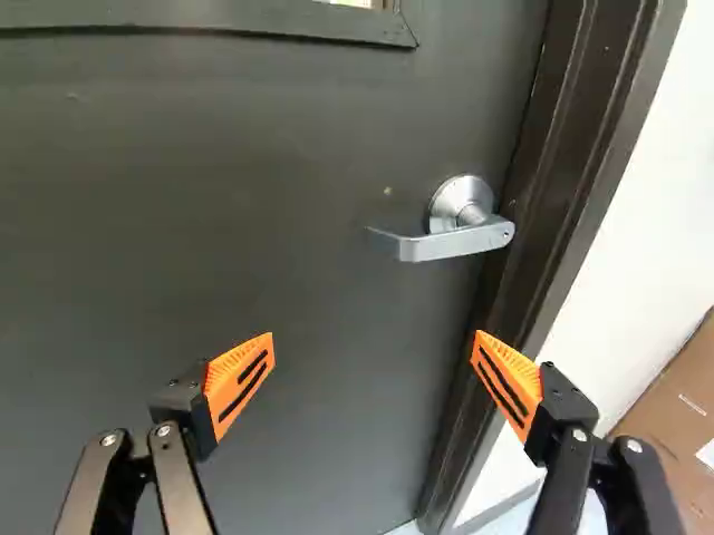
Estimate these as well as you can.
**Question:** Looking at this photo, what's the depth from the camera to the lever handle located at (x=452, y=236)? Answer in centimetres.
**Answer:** 23.8 centimetres

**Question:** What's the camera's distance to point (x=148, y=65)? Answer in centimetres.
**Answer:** 17.1 centimetres

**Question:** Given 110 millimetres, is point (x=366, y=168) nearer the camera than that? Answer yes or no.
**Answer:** no

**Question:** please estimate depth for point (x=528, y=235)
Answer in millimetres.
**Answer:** 312 millimetres

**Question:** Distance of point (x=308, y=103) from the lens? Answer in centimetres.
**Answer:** 21.3 centimetres

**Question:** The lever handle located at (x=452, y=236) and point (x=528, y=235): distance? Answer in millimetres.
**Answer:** 136 millimetres

